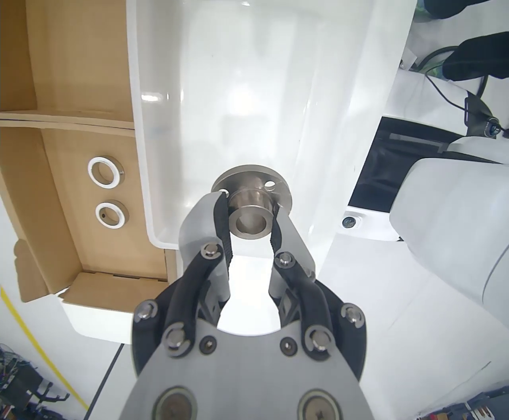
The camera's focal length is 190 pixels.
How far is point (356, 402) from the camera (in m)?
0.047
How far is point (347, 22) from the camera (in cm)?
20.5
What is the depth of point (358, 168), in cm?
28.0
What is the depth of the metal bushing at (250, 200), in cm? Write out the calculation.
Real size ≈ 4.3 cm
Opposite edges: (228, 211), (287, 184)
Apparent size = √((287 - 228)² + (211 - 184)²) = 65 px
Distance = focal length · real size / apparent size = 190 · 4.3 / 65 = 12.6 cm
